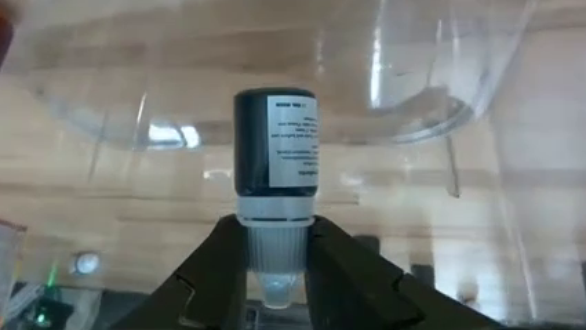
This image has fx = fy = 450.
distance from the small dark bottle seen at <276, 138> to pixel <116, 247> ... 12.2in
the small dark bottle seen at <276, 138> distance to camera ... 3.7in
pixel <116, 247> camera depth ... 14.2in
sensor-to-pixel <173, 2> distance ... 4.2in
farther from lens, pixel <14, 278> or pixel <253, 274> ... Pixel <14, 278>
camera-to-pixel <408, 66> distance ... 5.0in
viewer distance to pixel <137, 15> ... 4.4in
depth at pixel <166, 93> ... 5.7in
